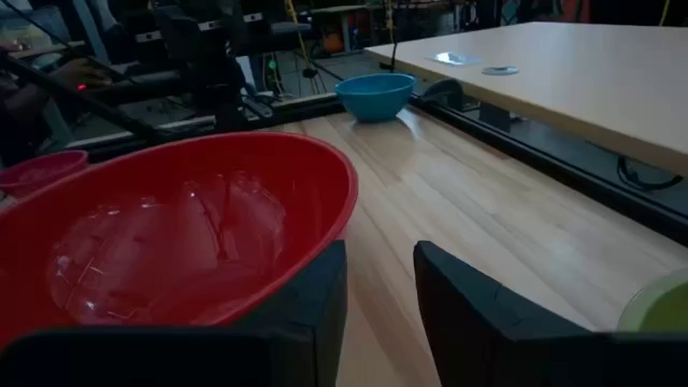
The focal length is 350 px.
Query: Which is at less depth: pixel column 132, row 160 or pixel column 509, row 133? Tell me briefly.
Result: Pretty sure it's pixel column 132, row 160.
Query: Along the viewing direction, how far away is pixel column 625, row 194? Tell me briefly.
Result: Estimated at 34.2 centimetres.
Query: How far back from the lens is pixel column 553, row 154? Tell me briefly.
Result: 45.4 centimetres.
